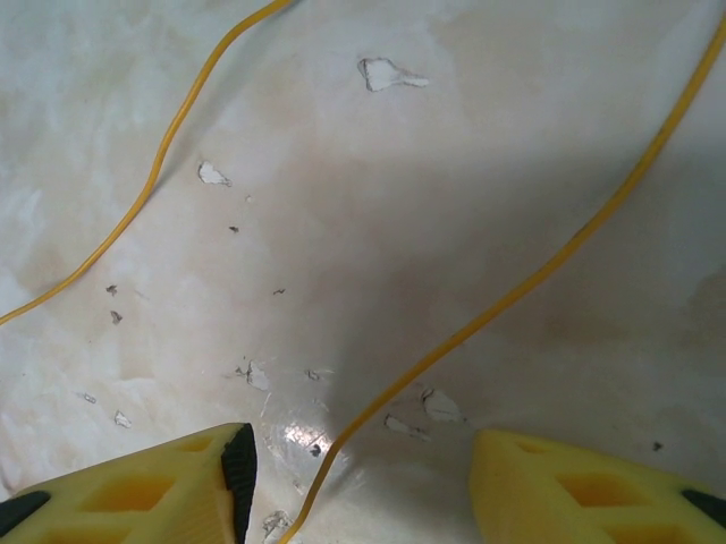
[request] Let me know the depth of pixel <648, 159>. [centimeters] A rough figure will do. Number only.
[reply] 8
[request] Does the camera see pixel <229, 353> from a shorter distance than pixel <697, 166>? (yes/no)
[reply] no
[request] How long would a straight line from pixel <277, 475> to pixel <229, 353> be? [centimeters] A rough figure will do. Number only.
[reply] 3
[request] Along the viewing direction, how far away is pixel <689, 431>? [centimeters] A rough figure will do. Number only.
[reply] 8
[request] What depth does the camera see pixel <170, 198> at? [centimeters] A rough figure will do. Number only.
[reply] 12
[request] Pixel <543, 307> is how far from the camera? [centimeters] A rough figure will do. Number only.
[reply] 8
